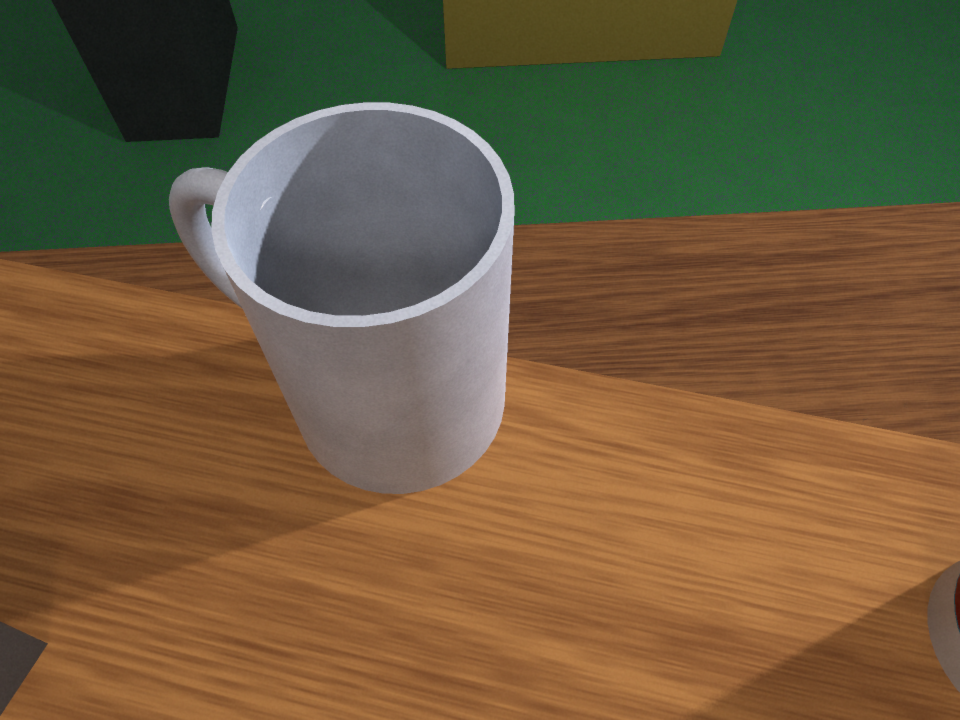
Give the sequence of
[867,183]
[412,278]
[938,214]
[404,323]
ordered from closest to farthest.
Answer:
[404,323] → [412,278] → [938,214] → [867,183]

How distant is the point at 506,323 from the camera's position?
0.684ft

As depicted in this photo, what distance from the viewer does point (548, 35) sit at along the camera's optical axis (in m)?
1.499

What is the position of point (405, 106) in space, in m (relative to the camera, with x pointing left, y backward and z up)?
(0.020, -0.198, 0.067)

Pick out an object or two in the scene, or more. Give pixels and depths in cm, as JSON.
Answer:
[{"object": "mug", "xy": [361, 251], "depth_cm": 24.3}]

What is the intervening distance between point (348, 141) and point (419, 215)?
1.34 inches

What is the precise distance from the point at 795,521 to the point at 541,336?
4.14 inches

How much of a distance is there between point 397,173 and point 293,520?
11.3 centimetres

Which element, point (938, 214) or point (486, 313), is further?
point (938, 214)

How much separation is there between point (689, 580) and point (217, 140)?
1431 millimetres

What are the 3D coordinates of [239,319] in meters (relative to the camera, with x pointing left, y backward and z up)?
(0.090, -0.279, 0.015)

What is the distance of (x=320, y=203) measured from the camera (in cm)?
21.9

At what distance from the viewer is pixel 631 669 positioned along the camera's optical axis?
21.4 cm

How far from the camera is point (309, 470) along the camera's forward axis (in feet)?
0.811

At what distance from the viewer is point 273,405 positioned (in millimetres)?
260

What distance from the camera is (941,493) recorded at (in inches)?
9.53

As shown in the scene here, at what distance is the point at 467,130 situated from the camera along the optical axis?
19.3 cm

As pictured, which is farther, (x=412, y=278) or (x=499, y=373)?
(x=412, y=278)
